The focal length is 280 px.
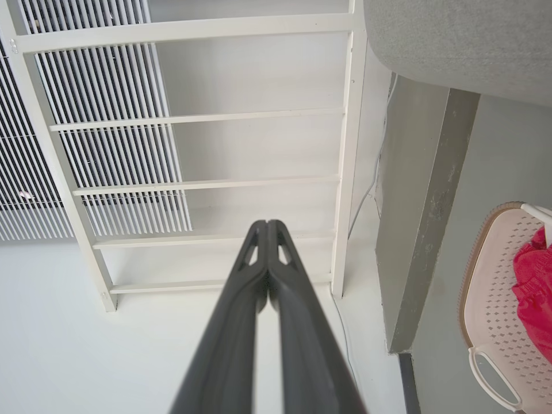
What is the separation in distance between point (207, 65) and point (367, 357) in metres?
1.128

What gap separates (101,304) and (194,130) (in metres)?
0.729

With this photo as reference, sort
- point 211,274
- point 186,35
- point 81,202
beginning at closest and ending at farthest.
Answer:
point 186,35
point 81,202
point 211,274

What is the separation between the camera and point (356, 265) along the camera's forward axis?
1.091m

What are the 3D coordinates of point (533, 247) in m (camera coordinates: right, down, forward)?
(0.405, 0.064, 0.449)

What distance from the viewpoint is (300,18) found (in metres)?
0.672

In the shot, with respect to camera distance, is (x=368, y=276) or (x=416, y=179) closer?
(x=416, y=179)

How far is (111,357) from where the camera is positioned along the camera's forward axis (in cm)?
94.0

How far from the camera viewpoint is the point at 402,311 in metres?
0.919

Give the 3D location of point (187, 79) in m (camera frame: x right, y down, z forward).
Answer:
(-0.288, -0.420, 0.899)

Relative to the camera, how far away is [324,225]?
116.7 cm

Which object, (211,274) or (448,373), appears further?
(211,274)

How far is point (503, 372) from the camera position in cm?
45.1

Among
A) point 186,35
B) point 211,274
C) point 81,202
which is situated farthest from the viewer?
point 211,274

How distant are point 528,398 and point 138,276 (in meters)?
1.076

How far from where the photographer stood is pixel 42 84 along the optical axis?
70.8 centimetres

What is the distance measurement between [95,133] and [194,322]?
0.706m

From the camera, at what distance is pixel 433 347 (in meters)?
0.866

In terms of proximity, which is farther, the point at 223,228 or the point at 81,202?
the point at 223,228

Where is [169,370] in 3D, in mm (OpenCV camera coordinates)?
(-363, 560, 937)

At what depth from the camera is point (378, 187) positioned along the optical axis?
41.95 inches

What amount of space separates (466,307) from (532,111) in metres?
0.368

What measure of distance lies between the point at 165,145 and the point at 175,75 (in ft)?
0.861
